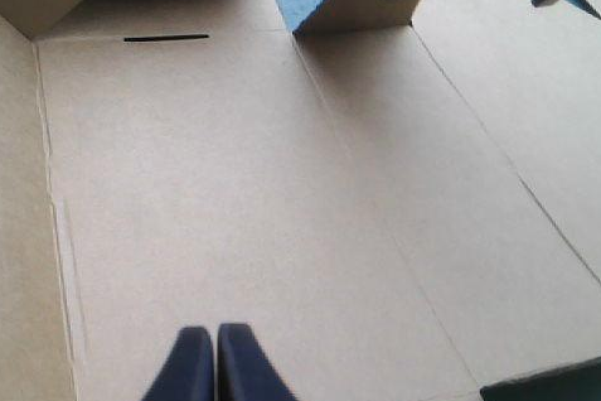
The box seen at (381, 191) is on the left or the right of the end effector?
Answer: The box seen at (381, 191)? right.
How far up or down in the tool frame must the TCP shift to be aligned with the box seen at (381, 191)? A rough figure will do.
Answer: It's 51 millimeters down in the gripper's frame.
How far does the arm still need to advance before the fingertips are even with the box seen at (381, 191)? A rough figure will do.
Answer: 249 millimeters along the approach axis.
